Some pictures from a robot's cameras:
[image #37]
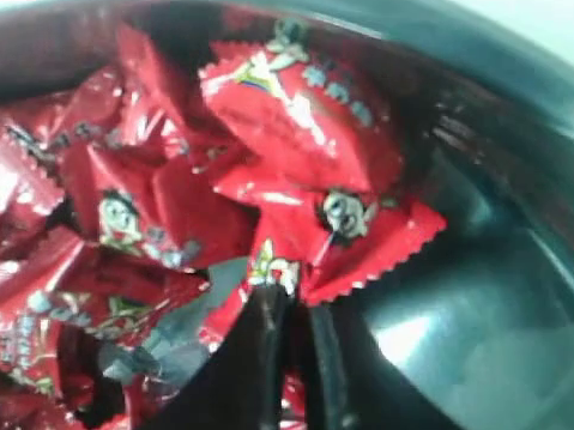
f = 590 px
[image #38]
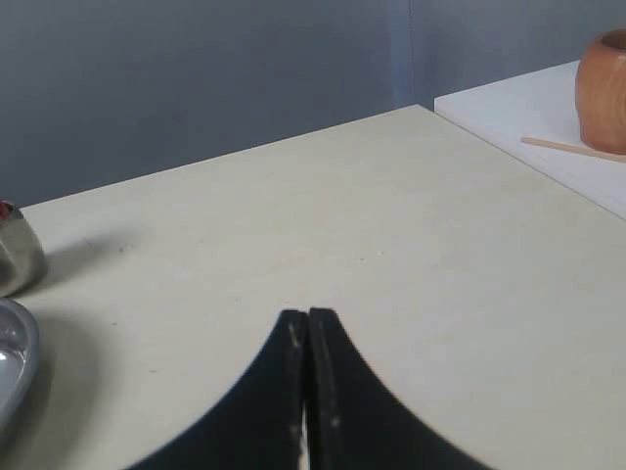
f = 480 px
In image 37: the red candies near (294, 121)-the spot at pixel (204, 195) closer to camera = the red candies near (294, 121)
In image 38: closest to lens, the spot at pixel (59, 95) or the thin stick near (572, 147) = the thin stick near (572, 147)
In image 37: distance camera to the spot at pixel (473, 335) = 123 millimetres
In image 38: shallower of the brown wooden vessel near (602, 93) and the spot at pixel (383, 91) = the brown wooden vessel near (602, 93)
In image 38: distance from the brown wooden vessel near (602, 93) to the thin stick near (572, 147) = 62 millimetres
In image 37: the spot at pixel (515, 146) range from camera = 89 millimetres
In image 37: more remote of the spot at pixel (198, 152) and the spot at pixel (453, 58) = the spot at pixel (198, 152)
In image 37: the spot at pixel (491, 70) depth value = 76 millimetres
